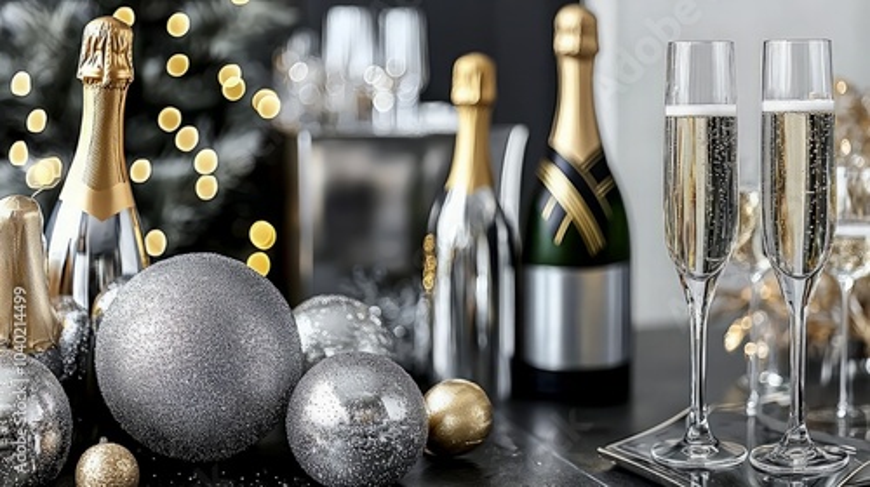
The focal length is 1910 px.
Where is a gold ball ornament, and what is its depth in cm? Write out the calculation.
Pixel: (458, 418)
Edge pixels: (449, 454), (463, 380)
Span in the image = √((463 − 449)² + (454 − 380)²) = 75 px
True span ≈ 5.0 cm
Distance from the camera = focal length × true span / span in the image = 1910 × 5.0 / 75 = 127.3 cm
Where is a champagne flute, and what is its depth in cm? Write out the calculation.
Pixel: (796, 221)
Edge pixels: (796, 40), (799, 472)
Span in the image = √((799 − 796)² + (472 − 40)²) = 432 px
True span ≈ 26.9 cm
Distance from the camera = focal length × true span / span in the image = 1910 × 26.9 / 432 = 118.9 cm
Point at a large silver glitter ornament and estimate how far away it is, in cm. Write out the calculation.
Pixel: (197, 357)
Edge pixels: (173, 456), (221, 256)
Span in the image = √((221 − 173)² + (456 − 256)²) = 206 px
True span ≈ 12.9 cm
Distance from the camera = focal length × true span / span in the image = 1910 × 12.9 / 206 = 119.6 cm
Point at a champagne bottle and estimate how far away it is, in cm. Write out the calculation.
Pixel: (96, 209)
Edge pixels: (79, 449), (107, 18)
Span in the image = √((107 − 79)² + (449 − 18)²) = 432 px
True span ≈ 28.6 cm
Distance from the camera = focal length × true span / span in the image = 1910 × 28.6 / 432 = 126.4 cm
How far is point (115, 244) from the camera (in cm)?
127.3
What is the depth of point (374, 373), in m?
1.188
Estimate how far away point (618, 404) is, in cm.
142.3
